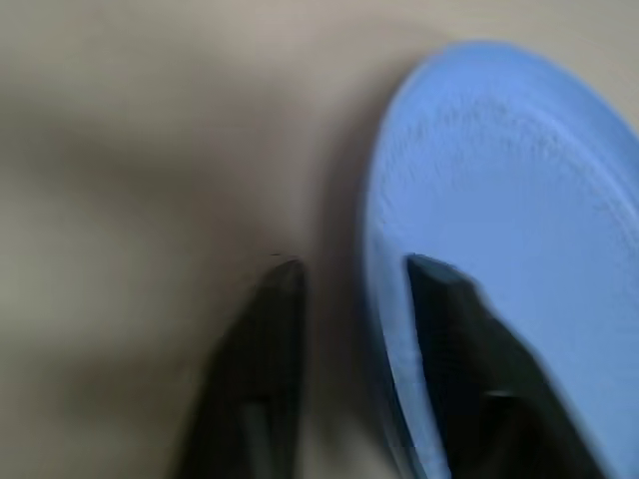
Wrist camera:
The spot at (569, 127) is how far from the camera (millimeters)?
I'd say 187 mm.
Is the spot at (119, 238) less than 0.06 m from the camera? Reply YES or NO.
NO
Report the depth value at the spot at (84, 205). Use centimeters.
About 9.1 cm.
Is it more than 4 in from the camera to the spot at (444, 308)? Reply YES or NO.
NO
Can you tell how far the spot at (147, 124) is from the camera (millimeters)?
Approximately 102 mm.
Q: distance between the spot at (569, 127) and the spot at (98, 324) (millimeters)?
They're about 210 mm apart.
